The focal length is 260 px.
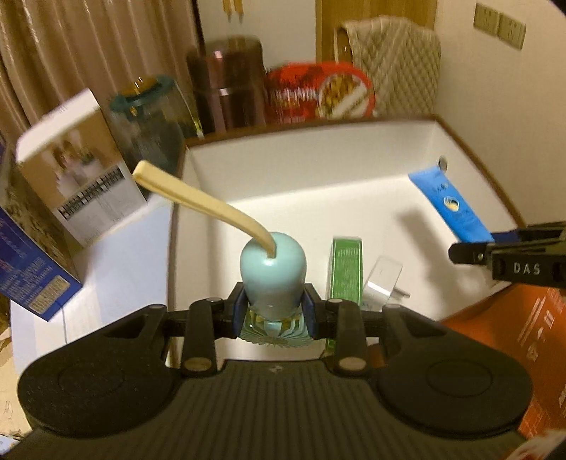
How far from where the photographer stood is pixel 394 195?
36.7 centimetres

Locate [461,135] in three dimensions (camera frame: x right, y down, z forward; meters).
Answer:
(0.647, -0.310, 0.715)

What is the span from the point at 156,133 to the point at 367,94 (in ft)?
1.19

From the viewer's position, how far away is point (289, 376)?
0.06 m

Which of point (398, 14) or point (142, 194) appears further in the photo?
point (398, 14)

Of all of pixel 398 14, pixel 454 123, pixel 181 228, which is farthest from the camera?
pixel 454 123

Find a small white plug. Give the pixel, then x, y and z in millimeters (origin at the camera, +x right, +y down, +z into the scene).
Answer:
(384,283), at (101, 55, 228)

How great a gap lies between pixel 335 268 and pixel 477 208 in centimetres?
20.6

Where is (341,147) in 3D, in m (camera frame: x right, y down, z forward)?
(0.084, -0.100, 0.326)

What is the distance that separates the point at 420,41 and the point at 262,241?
75.1cm

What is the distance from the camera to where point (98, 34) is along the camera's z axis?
26.78 inches

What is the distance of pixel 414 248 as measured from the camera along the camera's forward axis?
0.31 m

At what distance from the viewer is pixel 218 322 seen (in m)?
0.10

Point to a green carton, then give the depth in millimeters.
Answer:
[345,272], 241 millimeters

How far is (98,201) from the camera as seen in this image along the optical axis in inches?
12.52

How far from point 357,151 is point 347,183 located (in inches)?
2.34

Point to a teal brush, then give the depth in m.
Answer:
(272, 272), 0.112 m

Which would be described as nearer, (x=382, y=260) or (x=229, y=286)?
(x=382, y=260)

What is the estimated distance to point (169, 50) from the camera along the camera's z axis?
99.2 centimetres

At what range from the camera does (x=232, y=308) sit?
11.0 cm
